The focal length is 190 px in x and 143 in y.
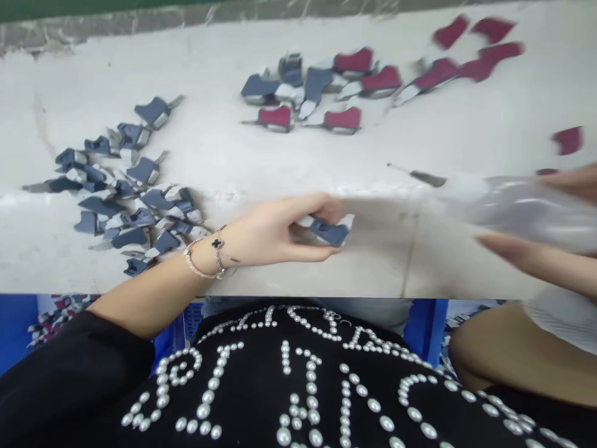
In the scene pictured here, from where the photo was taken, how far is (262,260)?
17.3 cm

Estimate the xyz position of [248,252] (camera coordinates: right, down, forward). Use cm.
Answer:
(-4.5, 3.4, 17.0)

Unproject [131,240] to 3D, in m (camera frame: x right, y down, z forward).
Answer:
(-0.197, 0.026, 0.198)

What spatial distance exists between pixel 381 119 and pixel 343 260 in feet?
0.706

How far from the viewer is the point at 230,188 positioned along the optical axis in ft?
0.731

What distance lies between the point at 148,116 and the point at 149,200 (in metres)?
0.119

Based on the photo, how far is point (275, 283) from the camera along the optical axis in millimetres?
255

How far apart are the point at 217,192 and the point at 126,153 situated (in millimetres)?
119

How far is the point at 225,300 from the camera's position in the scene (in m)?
0.339

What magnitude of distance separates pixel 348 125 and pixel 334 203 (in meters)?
0.116

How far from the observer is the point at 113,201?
0.207 meters

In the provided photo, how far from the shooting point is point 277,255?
175mm

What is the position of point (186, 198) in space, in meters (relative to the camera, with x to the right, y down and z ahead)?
(-0.127, -0.038, 0.202)

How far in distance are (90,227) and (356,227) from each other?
1.060 feet

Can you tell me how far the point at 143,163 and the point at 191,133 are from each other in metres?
0.072

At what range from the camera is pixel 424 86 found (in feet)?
0.706

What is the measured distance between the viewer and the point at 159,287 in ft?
0.552

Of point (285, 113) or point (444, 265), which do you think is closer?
point (285, 113)

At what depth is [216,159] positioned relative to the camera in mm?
213

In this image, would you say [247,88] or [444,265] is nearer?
[247,88]
